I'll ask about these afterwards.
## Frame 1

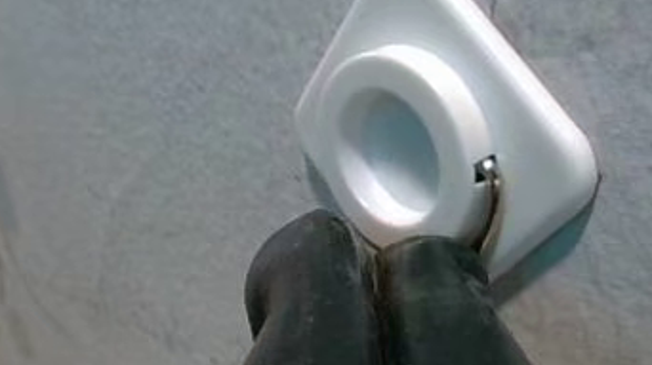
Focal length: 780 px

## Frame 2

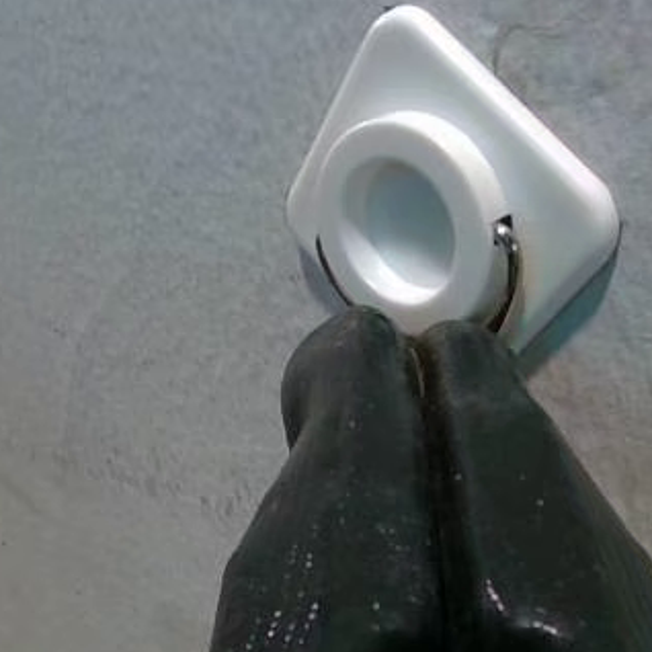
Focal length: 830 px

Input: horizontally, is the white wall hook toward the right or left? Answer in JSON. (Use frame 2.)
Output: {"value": "right"}
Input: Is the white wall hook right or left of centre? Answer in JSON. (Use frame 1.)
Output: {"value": "right"}
